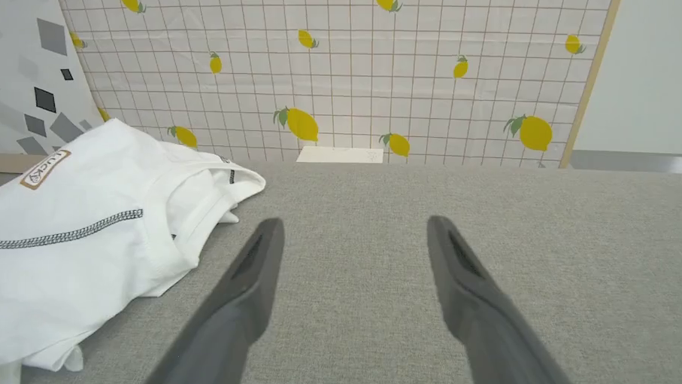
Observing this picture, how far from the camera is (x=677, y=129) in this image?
1.038 meters

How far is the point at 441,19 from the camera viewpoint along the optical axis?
0.807 m

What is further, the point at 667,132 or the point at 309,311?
the point at 667,132

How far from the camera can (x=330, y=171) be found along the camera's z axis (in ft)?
1.506

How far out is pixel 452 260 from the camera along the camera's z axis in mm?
91

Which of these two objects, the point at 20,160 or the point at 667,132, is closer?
the point at 667,132

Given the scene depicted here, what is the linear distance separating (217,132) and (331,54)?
0.388m

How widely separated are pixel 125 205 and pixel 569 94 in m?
0.936

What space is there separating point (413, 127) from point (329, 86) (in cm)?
23.4

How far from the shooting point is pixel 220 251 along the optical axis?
1.049 feet

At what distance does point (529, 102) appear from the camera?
874 millimetres

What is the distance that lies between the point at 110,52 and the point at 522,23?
983 mm

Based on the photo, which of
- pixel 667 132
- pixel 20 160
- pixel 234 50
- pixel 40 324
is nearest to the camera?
pixel 40 324

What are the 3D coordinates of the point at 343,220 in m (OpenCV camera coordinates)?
(0.003, 0.028, 0.352)

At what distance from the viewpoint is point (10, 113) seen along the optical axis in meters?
1.058

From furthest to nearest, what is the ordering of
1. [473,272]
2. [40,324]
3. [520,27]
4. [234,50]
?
1. [234,50]
2. [520,27]
3. [40,324]
4. [473,272]

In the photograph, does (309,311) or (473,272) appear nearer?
(473,272)

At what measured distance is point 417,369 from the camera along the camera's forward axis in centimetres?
22.3

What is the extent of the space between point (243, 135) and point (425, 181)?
2.356 ft

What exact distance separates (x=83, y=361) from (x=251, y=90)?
801 mm

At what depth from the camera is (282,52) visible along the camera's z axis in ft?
2.901

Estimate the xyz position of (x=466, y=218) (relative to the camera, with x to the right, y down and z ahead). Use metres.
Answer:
(0.120, 0.025, 0.348)

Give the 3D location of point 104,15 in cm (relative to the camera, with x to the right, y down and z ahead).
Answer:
(-57.1, -42.7, 88.3)
